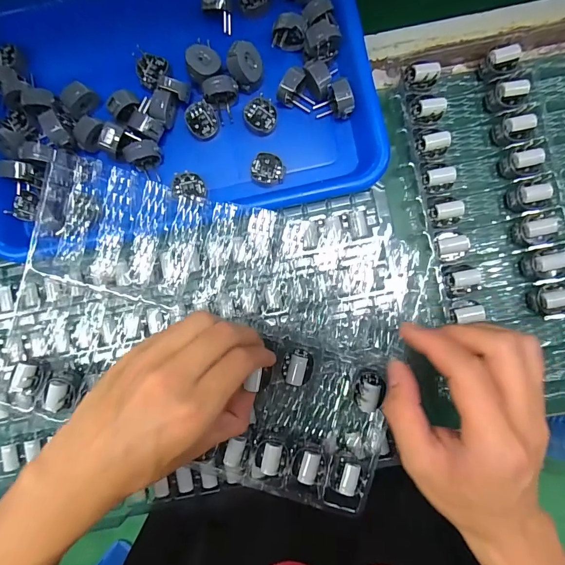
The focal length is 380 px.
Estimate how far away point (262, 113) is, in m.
0.309
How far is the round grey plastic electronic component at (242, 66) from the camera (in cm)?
30.3
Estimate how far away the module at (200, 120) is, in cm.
31.6
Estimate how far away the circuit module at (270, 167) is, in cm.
31.5
